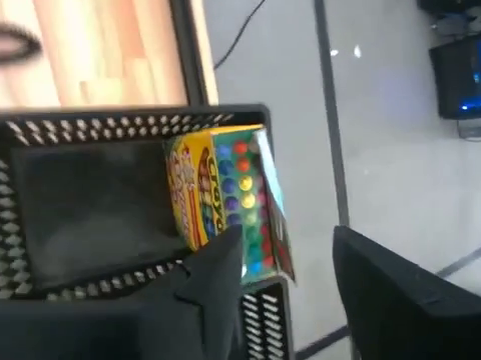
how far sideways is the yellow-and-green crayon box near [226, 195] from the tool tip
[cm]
2.7 cm to the left
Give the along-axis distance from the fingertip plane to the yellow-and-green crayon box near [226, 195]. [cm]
approximately 3.7 cm
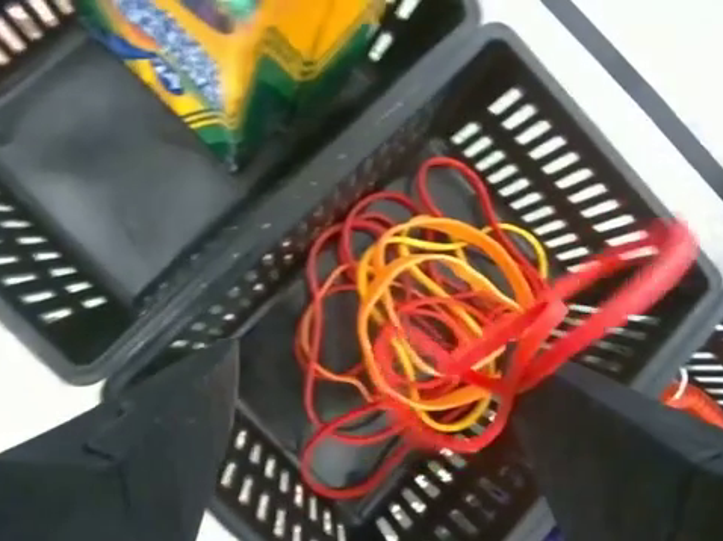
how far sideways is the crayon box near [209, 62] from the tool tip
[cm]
4.2 cm to the left
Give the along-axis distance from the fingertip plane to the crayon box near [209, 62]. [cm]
approximately 4.0 cm
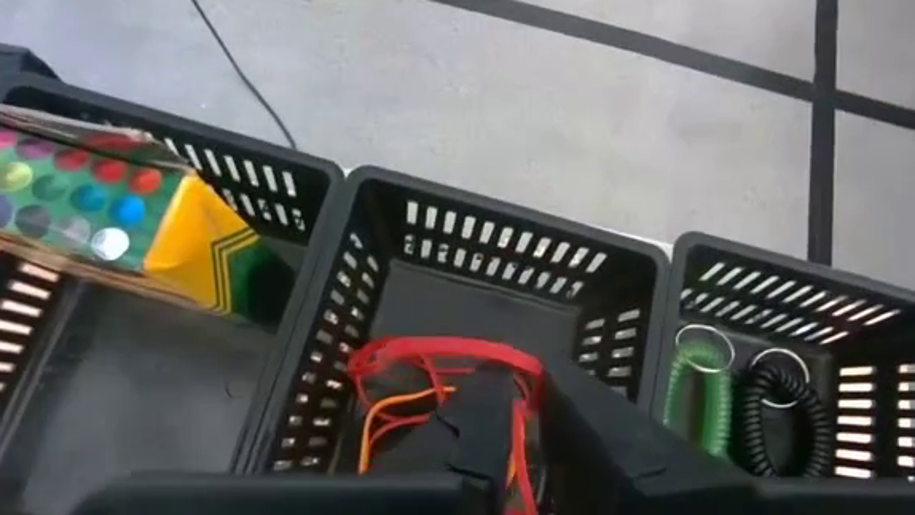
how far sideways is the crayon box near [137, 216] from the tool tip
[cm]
8.7 cm to the left
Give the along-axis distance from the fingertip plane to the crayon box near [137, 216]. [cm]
approximately 1.5 cm
